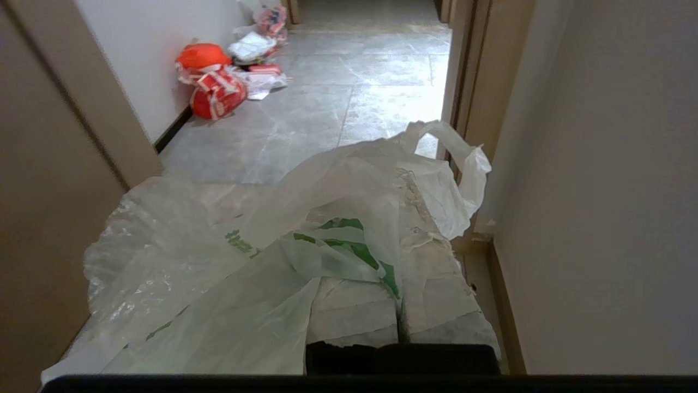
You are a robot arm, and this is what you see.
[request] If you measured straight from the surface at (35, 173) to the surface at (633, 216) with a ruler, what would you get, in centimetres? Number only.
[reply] 111.4
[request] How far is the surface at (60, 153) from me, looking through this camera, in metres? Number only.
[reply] 0.847
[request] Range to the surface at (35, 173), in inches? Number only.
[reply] 31.0
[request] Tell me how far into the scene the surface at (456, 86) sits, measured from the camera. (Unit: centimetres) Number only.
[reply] 77.3
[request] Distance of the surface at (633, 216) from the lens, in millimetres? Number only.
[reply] 418
